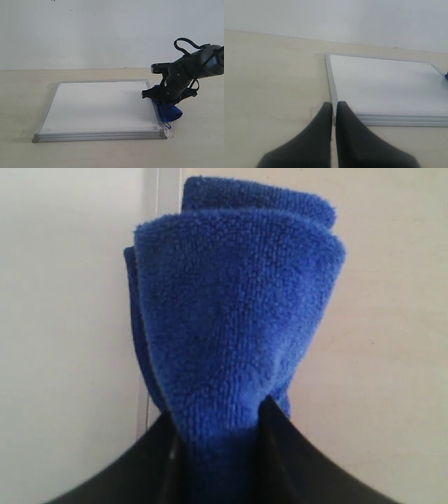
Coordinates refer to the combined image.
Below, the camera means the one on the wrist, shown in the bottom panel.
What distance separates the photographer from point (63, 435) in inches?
5.45

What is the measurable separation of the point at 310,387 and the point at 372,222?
0.258 feet

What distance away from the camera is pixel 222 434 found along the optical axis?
88mm

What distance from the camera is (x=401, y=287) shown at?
0.499 ft

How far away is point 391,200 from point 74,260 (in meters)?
0.142

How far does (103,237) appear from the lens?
14.9 cm

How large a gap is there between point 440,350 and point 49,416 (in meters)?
0.165

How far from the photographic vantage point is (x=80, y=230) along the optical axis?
0.149 metres

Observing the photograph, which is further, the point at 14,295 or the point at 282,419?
the point at 14,295

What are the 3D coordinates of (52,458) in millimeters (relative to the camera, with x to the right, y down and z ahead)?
(-67, 54, 137)

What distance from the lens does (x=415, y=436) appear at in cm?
14.4

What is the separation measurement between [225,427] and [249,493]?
0.066 ft

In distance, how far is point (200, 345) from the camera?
0.303 feet

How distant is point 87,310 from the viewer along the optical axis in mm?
145

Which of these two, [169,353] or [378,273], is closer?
[169,353]

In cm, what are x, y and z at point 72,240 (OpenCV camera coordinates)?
(-6.4, -3.5, 14.8)

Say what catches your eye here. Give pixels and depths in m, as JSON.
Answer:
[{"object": "cloth", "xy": [231, 293], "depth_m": 0.094}]
